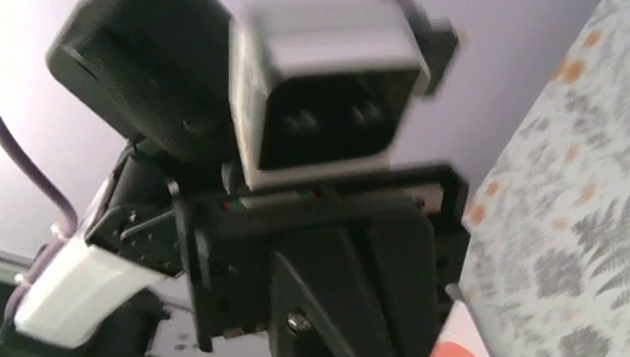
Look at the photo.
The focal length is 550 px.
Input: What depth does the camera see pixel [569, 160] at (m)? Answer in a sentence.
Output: The distance from the camera to pixel [569, 160] is 0.568 metres.
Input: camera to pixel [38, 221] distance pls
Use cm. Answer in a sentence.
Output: The estimated depth of pixel [38, 221] from the camera is 79.3 centimetres.
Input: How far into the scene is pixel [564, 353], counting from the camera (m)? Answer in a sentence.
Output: Pixel [564, 353] is at a depth of 0.483 metres.
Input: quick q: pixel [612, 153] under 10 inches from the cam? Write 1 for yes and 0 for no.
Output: 0
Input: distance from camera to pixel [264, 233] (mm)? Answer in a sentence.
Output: The estimated depth of pixel [264, 233] from the camera is 164 millimetres.
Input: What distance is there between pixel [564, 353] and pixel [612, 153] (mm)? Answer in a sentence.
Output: A straight line from pixel [564, 353] to pixel [612, 153] would be 195 millimetres long.
